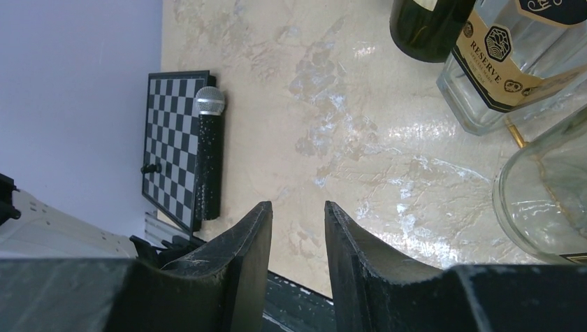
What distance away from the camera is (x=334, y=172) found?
365 mm

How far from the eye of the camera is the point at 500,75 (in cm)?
16.9

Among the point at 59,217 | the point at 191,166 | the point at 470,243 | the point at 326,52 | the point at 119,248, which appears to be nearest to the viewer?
the point at 470,243

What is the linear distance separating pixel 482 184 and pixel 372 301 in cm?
23.5

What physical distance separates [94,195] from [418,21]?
793mm

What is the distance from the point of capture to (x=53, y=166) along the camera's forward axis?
0.680 m

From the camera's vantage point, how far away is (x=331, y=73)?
0.371m

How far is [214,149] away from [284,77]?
0.613 feet

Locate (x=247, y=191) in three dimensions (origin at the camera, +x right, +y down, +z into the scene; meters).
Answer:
(-0.075, 0.042, 0.495)

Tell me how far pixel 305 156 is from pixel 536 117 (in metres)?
0.246

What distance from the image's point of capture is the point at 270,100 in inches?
17.91

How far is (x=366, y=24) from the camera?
0.334 m

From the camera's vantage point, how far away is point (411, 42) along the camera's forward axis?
238 mm

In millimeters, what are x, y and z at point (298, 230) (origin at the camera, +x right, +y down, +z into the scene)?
(6, 87, 410)

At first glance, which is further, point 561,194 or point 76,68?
point 76,68

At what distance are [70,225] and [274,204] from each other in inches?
11.00

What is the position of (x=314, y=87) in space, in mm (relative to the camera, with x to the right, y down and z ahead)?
(27, -100, 390)

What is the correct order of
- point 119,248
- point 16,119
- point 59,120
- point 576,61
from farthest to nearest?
1. point 59,120
2. point 16,119
3. point 119,248
4. point 576,61

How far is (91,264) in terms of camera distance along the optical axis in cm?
3.5

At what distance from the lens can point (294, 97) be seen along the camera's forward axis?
16.44 inches

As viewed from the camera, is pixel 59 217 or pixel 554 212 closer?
pixel 554 212

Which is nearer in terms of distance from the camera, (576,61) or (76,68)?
(576,61)

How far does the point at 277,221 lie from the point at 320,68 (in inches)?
8.56
